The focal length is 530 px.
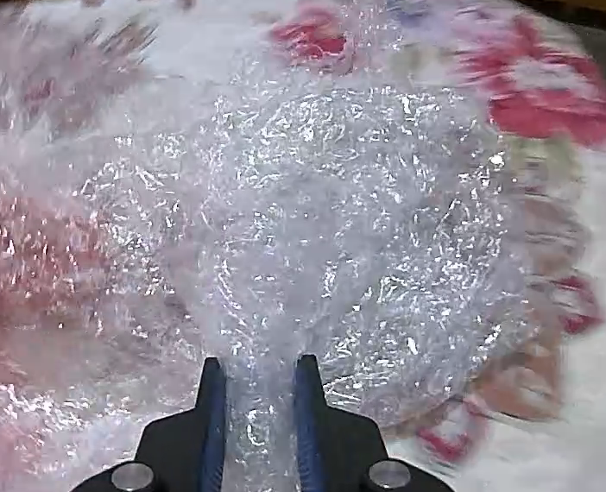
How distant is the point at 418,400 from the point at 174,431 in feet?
0.253

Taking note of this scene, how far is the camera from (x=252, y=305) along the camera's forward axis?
16.0 centimetres

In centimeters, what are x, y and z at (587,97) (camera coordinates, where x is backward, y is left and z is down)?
(-24.8, -15.3, -7.8)

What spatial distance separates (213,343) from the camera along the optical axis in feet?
0.493

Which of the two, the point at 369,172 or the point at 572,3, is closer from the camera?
the point at 369,172

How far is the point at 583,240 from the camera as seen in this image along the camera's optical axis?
18.2 cm

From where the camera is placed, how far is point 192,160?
20.8cm

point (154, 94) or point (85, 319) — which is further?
point (154, 94)

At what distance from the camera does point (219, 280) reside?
16.5 cm

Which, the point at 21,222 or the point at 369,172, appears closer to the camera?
the point at 21,222

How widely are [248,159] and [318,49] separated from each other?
0.096 metres

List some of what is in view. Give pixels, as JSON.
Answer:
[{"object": "crumpled clear bubble-wrap sheet", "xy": [315, 216]}]

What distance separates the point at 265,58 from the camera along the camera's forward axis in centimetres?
26.3

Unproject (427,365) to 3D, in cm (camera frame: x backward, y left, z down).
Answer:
(-15.0, -3.7, 3.5)

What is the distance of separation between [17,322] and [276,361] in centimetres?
7.7

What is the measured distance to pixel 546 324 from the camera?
0.159m

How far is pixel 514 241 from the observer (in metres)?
0.182

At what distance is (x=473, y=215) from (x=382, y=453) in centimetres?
12.3
